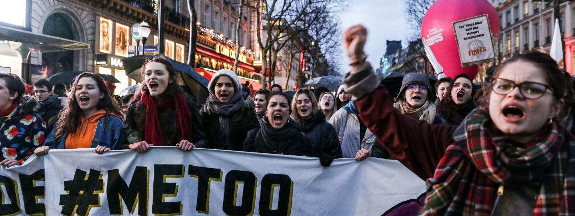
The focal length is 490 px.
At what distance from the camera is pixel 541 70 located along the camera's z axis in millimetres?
1688

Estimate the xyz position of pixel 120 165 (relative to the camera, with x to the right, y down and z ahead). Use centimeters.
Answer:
(-143, 49, 416)

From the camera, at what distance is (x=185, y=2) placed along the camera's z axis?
31.6 m

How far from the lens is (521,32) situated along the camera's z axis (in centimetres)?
5373

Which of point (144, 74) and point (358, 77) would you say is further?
point (144, 74)

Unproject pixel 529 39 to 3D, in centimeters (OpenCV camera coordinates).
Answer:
(2560, -724, 5138)

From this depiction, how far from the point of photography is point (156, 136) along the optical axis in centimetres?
428

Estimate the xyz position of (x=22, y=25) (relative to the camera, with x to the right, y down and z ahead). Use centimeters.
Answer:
(-638, -198, 1165)

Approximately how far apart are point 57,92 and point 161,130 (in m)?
5.26

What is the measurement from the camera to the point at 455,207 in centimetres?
167

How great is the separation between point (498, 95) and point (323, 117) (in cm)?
344

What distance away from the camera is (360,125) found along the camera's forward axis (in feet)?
18.3

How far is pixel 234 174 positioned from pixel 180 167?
462 millimetres

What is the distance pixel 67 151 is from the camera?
13.7ft

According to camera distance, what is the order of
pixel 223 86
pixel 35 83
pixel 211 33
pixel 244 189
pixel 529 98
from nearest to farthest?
pixel 529 98
pixel 244 189
pixel 223 86
pixel 35 83
pixel 211 33

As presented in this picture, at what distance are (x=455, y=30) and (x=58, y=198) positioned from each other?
4.65 meters

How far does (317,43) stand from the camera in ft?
154

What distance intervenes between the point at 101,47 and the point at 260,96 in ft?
57.2

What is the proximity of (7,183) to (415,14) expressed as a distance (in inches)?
1289

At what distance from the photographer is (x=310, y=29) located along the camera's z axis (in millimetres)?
43454

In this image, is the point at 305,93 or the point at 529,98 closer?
the point at 529,98

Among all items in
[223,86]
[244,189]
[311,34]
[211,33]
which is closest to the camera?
[244,189]

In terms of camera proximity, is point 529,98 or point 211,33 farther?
point 211,33
